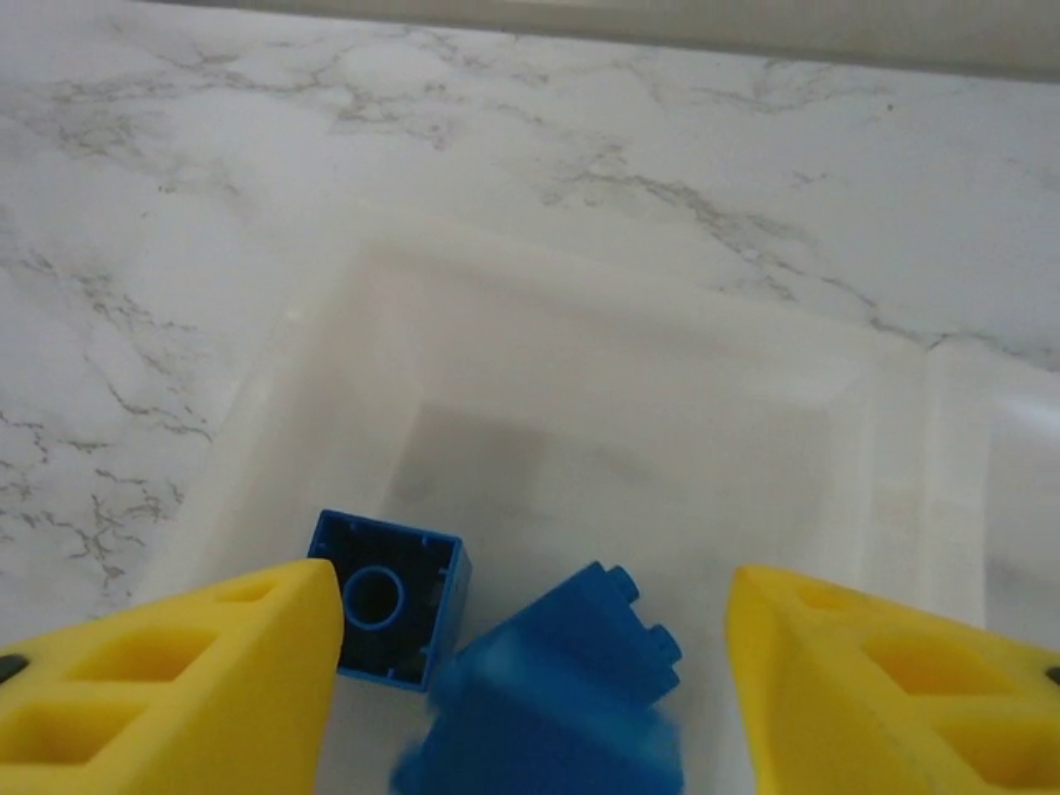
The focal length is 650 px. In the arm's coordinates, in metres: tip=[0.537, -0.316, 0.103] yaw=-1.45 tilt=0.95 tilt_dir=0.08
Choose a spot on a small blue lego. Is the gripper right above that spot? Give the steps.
Small blue lego: pixel (524, 727)
Going straight down, the gripper lands at: (521, 627)
Offset right in the picture ≈ 0.001 m
Offset up in the picture ≈ -0.019 m
Picture right, in the arm's axes = (cos(yaw), sin(yaw)) = (cos(-1.45), sin(-1.45)) = (0.121, -0.993)
Picture up, in the arm's axes = (-sin(yaw), cos(yaw)) = (0.993, 0.121)
Move = offset right × picture right + offset up × picture up = 0.001 × (0.121, -0.993) + (-0.019) × (0.993, 0.121) = (-0.019, -0.003) m
New position = tip + move = (0.537, -0.316) + (-0.019, -0.003) = (0.518, -0.319) m
Distance to move = √((-0.019)² + (-0.003)²) = 0.019 m
Lined up (within 0.02 m)? 0.019 < 0.02, so yes
